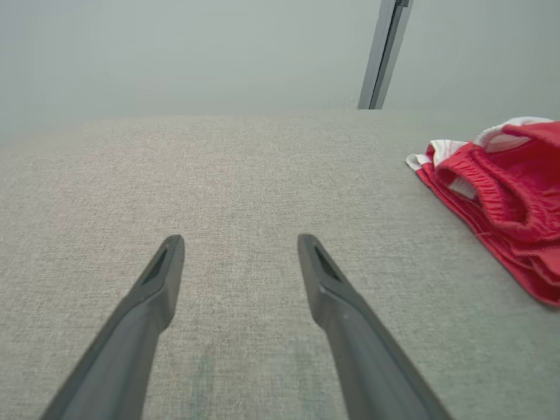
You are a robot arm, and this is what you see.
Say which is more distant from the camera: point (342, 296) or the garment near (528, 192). Farther: the garment near (528, 192)
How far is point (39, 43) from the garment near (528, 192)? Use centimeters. Just about 76cm.
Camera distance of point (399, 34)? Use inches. Approximately 23in.
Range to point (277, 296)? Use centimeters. That's 17cm.
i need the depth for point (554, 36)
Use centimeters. 62cm.
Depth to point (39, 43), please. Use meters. Close to 0.49m.
